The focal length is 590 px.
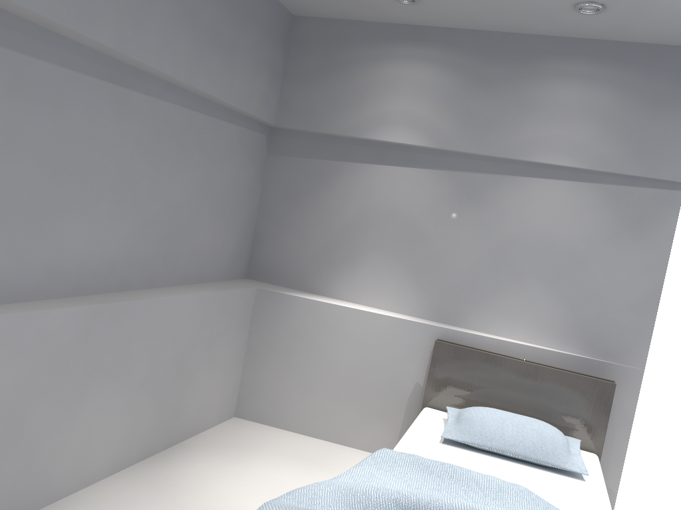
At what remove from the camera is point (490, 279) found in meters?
3.71

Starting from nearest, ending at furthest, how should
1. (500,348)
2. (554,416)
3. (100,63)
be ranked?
1. (100,63)
2. (554,416)
3. (500,348)

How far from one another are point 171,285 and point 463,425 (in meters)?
1.80

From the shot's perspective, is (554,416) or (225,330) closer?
(554,416)

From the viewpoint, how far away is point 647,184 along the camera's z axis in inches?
134

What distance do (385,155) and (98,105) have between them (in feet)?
6.20

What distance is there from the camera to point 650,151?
3.37 m

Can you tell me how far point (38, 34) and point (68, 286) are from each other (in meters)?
1.07

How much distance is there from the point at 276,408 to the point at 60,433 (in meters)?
1.59

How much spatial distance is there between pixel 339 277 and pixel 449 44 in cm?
167

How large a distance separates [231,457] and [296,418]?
0.63 meters

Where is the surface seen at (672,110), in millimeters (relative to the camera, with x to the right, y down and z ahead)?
(1879, -818, 3337)

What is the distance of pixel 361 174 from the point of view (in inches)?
157

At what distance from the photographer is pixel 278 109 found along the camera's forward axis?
405cm

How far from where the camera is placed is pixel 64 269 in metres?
2.62

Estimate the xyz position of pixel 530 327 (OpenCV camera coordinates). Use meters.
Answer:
(1.17, 0.45, 3.64)

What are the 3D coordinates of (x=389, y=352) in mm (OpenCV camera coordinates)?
(311, 621, 3756)

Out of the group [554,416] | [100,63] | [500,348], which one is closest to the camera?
[100,63]

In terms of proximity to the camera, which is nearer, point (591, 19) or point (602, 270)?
point (591, 19)

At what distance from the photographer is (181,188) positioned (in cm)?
332

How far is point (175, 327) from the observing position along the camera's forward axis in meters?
3.20

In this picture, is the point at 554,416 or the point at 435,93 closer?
the point at 554,416

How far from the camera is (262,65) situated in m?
3.72
